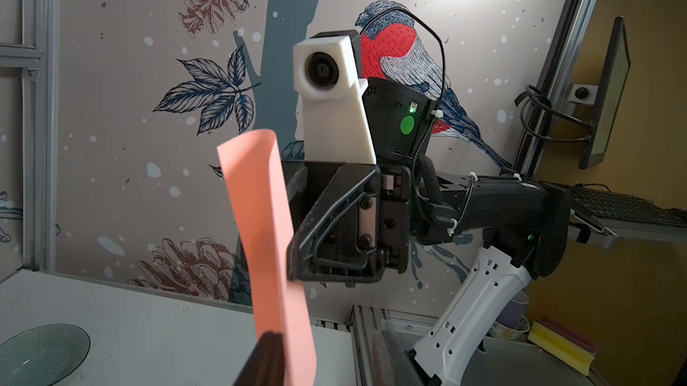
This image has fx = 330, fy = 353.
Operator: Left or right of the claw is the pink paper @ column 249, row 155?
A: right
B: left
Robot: B
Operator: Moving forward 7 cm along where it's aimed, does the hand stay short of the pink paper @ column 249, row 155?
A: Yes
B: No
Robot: B
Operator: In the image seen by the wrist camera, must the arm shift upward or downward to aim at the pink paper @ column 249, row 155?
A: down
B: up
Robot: B
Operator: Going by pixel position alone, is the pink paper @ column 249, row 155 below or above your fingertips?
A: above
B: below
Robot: A
